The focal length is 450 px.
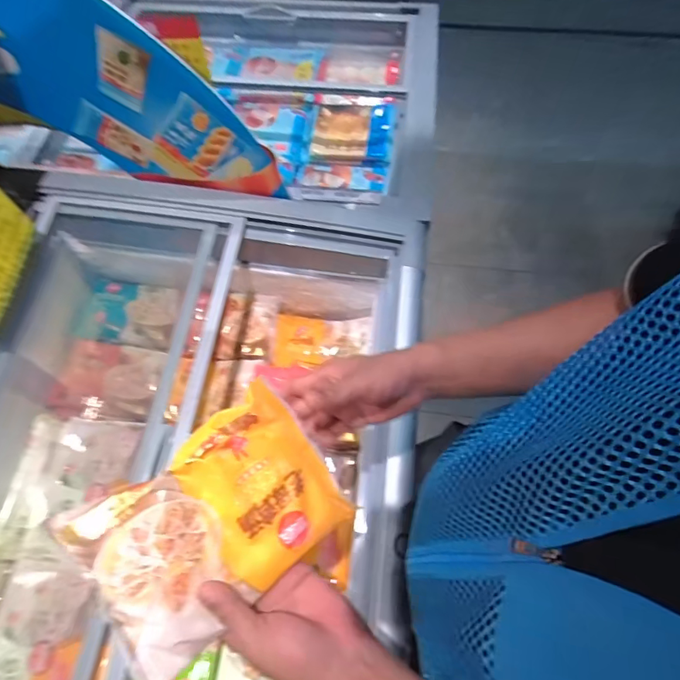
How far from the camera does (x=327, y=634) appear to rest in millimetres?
356

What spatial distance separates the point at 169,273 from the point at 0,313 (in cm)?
33.9

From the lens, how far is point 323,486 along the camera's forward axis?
428 millimetres

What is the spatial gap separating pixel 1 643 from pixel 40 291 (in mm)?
620

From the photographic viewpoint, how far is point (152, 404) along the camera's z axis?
902mm

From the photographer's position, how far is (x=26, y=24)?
61.6cm

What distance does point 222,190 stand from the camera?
824mm

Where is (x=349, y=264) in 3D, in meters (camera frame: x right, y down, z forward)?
(0.017, -0.148, 0.890)

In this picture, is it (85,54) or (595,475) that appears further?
(85,54)

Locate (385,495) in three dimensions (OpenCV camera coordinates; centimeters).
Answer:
(6.4, 22.5, 65.9)

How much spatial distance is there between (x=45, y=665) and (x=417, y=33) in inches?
67.73

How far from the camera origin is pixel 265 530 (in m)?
0.39

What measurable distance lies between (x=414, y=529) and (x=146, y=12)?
157.2cm

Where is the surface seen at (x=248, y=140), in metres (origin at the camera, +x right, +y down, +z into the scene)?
(-0.153, -0.329, 0.746)

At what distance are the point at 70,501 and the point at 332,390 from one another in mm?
689

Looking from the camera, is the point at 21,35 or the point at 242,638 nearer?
the point at 242,638

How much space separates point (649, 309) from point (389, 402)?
0.756ft

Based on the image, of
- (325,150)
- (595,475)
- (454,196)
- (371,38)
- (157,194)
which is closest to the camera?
(595,475)

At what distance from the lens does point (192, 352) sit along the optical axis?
96.6cm

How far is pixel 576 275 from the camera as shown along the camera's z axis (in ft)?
5.97

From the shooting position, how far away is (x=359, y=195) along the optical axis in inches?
35.27

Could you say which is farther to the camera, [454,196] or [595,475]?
[454,196]

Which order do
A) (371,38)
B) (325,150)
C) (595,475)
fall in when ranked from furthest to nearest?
(371,38), (325,150), (595,475)
